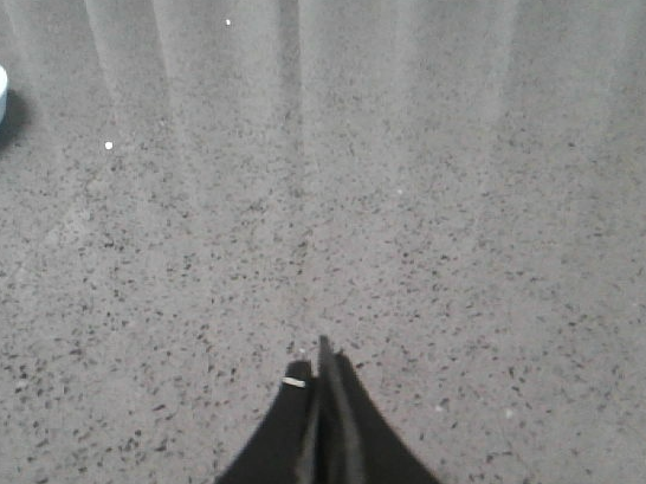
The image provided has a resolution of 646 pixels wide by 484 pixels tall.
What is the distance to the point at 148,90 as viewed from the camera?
376 millimetres

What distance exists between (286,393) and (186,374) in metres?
0.094

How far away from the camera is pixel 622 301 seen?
0.209m

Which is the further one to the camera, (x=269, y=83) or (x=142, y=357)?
(x=269, y=83)

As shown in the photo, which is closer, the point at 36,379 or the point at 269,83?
the point at 36,379

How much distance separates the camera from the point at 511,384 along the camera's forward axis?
17.9 centimetres

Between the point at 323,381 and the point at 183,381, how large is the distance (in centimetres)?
9.2

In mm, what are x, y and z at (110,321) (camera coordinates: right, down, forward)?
(-74, 28, 202)

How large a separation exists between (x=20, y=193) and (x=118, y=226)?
6.1cm

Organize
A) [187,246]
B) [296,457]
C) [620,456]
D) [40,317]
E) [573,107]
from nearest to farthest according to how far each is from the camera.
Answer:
[296,457] < [620,456] < [40,317] < [187,246] < [573,107]

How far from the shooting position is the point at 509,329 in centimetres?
19.8

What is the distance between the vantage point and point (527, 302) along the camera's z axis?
8.21 inches

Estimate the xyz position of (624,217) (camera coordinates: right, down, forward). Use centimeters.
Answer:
(12.7, -1.0, 25.1)

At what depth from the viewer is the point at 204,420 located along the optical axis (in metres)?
0.168

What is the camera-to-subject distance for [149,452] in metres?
0.160

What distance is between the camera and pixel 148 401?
0.570ft

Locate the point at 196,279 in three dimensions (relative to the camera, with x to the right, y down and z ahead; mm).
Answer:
(-48, 14, 220)

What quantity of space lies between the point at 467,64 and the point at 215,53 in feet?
0.598

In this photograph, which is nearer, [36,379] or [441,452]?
[441,452]

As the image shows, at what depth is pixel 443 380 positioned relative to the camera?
7.08 inches

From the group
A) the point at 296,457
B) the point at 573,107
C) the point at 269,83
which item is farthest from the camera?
the point at 269,83

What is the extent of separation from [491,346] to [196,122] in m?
0.217

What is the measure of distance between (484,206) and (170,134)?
0.570 ft
